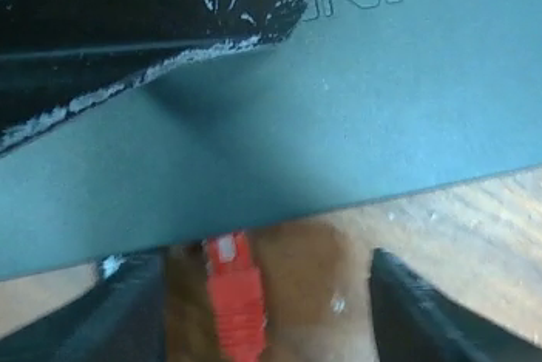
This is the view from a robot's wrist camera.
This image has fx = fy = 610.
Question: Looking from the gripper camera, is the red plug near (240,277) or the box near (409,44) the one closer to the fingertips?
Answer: The red plug.

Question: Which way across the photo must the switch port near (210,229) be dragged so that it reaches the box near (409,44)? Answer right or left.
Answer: Right.

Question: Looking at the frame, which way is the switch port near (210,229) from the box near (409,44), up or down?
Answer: Down.

